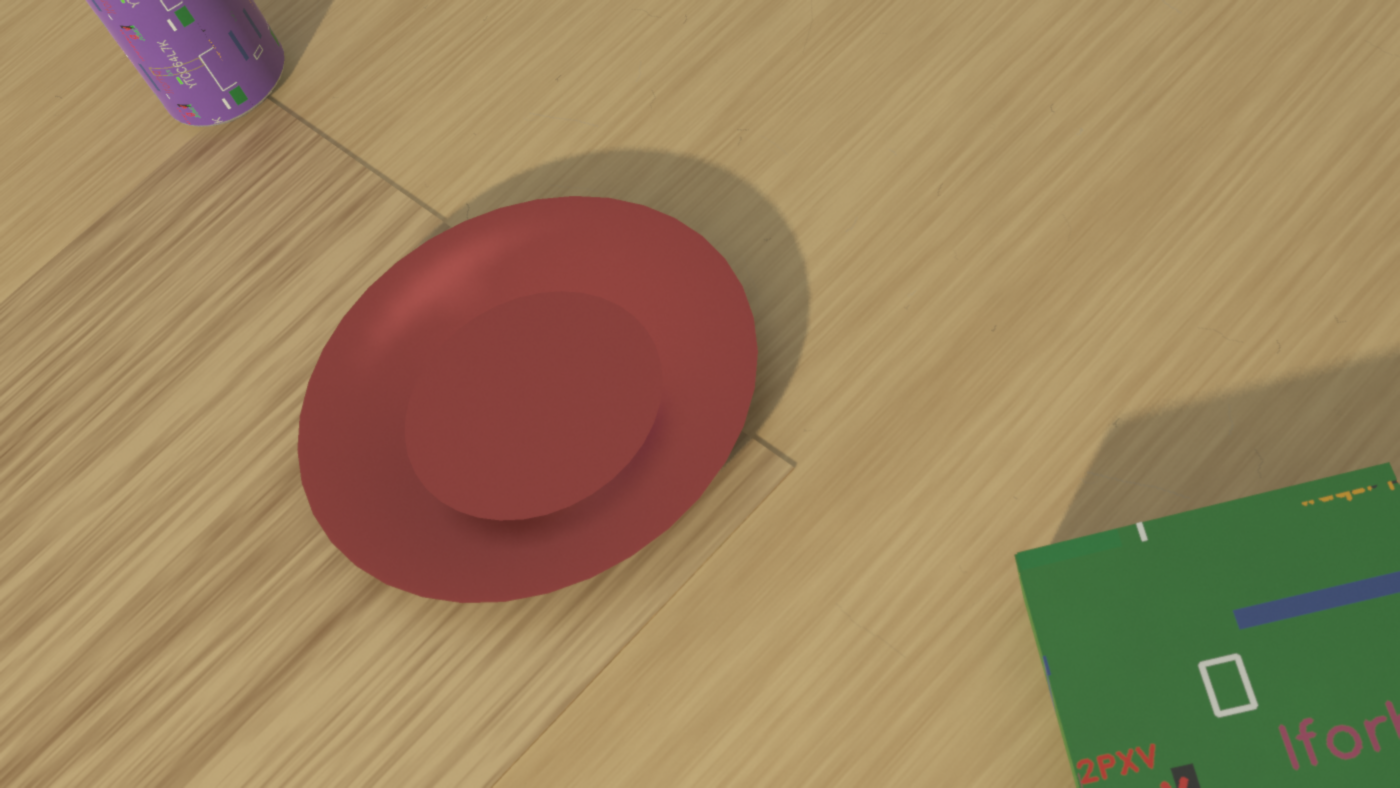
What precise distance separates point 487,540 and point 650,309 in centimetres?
12.0

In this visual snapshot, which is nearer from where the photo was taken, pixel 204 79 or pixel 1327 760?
pixel 1327 760

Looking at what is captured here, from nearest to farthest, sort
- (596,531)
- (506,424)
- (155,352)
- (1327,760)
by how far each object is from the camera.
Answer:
(1327,760) < (596,531) < (506,424) < (155,352)

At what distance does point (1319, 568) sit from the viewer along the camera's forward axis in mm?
548

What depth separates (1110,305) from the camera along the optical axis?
66.3 centimetres

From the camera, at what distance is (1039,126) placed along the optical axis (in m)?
0.721

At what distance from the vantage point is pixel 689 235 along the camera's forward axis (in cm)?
71.3

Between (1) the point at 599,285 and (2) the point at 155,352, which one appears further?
(2) the point at 155,352

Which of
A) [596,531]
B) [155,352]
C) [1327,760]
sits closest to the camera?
[1327,760]

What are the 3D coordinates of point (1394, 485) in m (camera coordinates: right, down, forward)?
(0.227, 0.030, 0.557)

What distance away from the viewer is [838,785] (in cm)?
58.4

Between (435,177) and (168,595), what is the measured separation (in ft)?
0.746

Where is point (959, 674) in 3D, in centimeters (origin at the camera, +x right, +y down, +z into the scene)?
(9.1, 9.8, 59.6)

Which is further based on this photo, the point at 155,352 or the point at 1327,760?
the point at 155,352

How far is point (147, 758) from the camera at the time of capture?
0.658 metres

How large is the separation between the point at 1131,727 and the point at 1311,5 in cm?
34.8

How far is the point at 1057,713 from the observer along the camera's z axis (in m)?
0.556

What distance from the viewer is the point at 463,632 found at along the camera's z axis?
65.4 cm

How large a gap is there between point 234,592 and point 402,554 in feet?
0.262

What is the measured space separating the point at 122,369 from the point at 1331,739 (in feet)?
1.755

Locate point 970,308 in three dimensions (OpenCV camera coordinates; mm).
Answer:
(108, -34, 679)

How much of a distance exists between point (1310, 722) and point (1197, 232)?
8.75 inches

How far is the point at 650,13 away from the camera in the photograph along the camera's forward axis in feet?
2.687
